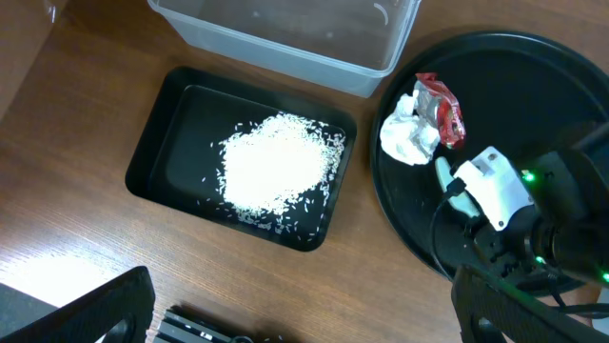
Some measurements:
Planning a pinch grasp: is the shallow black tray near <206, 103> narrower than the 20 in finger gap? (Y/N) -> Y
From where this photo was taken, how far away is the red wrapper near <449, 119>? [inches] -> That's 15.5 in.
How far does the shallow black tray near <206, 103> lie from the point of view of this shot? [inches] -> 17.7 in from the camera.
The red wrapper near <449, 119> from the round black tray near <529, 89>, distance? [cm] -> 15.5 cm or so.
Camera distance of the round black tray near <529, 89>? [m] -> Roughly 0.441 m from the viewpoint.
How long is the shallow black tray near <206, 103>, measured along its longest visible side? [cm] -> Roughly 27.3 cm.
